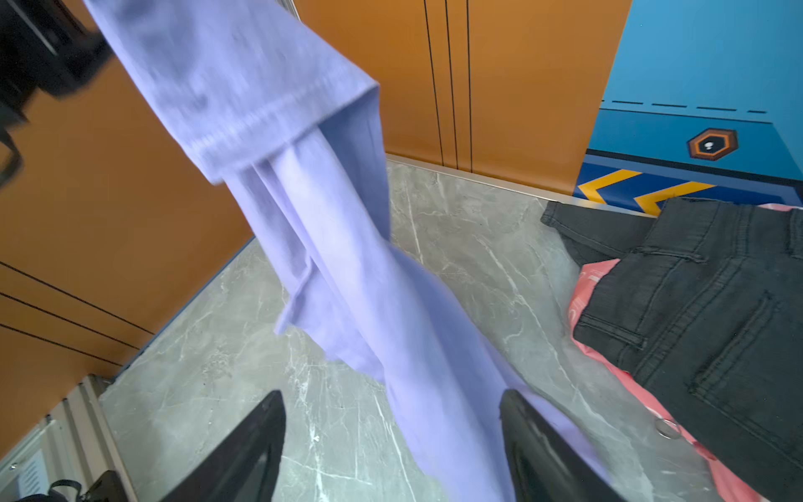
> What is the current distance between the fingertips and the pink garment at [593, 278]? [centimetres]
The fingertips are 36.7 cm from the pink garment at [593, 278].
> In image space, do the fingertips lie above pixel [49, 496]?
Yes.
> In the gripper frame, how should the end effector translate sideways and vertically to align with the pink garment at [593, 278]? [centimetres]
The sideways and vertical offset from the gripper's axis to the pink garment at [593, 278] is 25.9 cm right and 11.2 cm down.
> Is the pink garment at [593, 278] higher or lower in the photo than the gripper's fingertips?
In the photo, the pink garment at [593, 278] appears higher than the gripper's fingertips.
